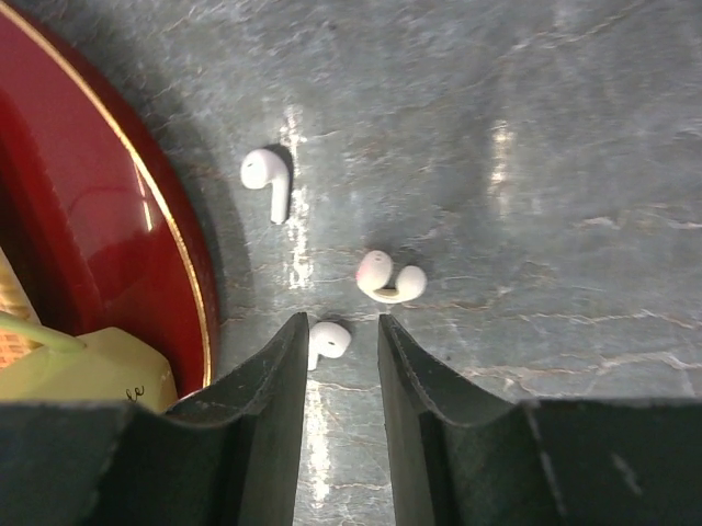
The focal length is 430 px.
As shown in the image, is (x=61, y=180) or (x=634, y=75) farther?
(x=61, y=180)

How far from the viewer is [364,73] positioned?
0.508ft

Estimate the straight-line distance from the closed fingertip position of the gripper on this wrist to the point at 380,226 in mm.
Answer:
48

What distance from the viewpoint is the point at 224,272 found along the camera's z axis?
7.94 inches

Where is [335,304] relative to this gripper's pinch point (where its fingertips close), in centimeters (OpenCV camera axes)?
(-0.4, -0.3, 4.6)

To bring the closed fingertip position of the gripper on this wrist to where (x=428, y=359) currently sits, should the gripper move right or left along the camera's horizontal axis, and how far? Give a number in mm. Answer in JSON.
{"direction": "right", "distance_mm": 21}

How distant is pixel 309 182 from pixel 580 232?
0.106 m

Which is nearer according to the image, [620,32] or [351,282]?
[620,32]

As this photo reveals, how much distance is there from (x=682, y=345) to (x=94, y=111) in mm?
258

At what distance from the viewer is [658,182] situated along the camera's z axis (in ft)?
0.484

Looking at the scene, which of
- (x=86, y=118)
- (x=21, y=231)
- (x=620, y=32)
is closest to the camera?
(x=620, y=32)

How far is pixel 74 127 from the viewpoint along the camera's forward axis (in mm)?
185

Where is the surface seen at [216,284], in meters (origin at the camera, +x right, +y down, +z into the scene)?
(-0.063, 0.010, 0.205)

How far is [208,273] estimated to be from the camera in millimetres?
194

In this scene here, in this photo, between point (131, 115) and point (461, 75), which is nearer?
point (461, 75)

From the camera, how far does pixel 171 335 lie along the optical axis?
219mm

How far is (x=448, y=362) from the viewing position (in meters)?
0.194

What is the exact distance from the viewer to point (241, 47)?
0.160 meters

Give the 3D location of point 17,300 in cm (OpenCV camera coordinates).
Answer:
(-15.9, 1.8, 20.3)

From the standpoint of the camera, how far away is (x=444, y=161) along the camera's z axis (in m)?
0.161

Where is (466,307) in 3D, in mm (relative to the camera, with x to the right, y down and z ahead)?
(50, 18, 182)

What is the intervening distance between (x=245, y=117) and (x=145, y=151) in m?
0.041

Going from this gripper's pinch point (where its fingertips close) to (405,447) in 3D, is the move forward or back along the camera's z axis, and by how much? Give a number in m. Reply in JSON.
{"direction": "back", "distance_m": 0.066}

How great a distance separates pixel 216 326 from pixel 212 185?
65 mm

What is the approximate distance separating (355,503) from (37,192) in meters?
0.233

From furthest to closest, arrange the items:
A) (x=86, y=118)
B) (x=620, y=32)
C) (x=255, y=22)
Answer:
(x=86, y=118) → (x=255, y=22) → (x=620, y=32)
